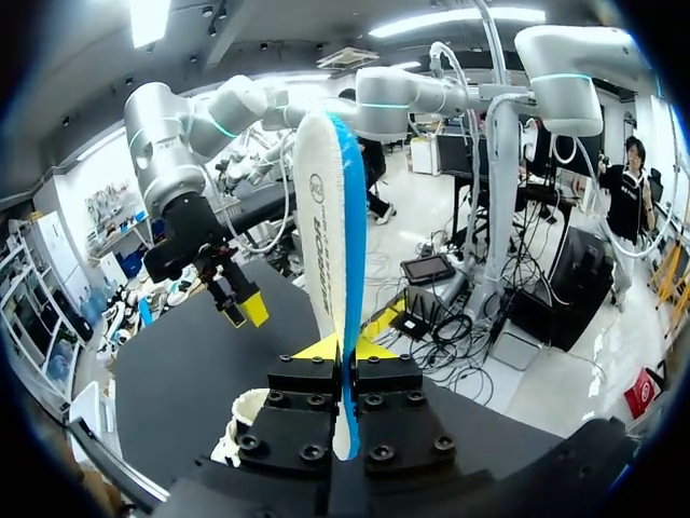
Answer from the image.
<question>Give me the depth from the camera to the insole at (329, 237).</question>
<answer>Measured from the camera, the insole at (329, 237) is 9.4 cm away.</answer>
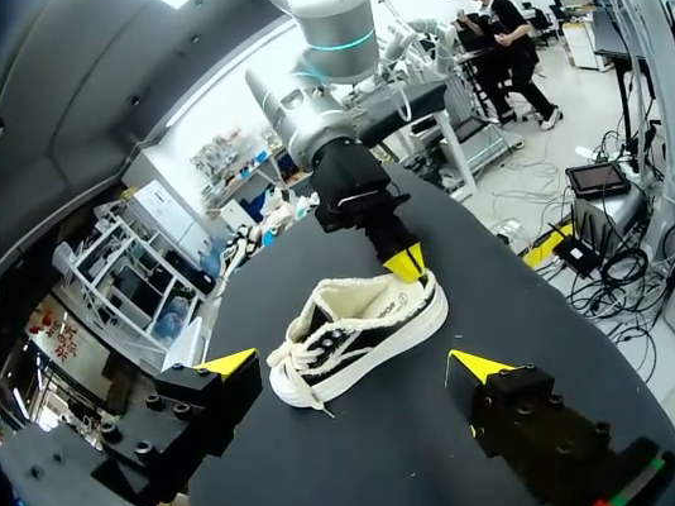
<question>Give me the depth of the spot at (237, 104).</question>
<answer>Measured from the camera, the spot at (237, 104) is 385.5 cm away.</answer>
